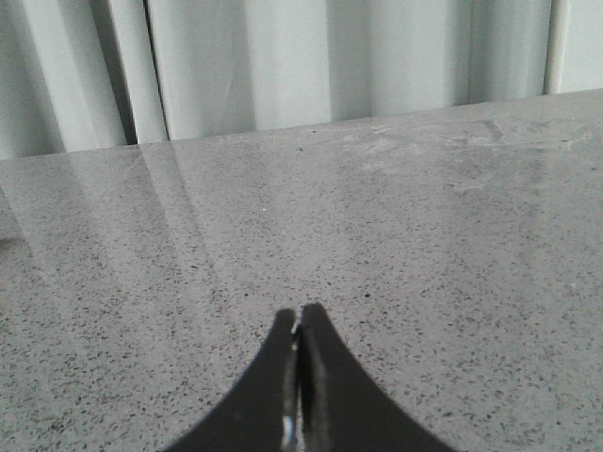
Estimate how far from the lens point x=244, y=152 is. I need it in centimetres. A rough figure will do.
About 57 centimetres.
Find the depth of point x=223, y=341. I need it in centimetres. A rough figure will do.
About 25 centimetres.
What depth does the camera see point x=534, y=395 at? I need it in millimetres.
About 197 millimetres.
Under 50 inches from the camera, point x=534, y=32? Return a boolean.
True
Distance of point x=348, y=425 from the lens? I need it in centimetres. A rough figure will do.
About 7 centimetres.
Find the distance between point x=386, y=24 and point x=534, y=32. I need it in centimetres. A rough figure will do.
About 20 centimetres.
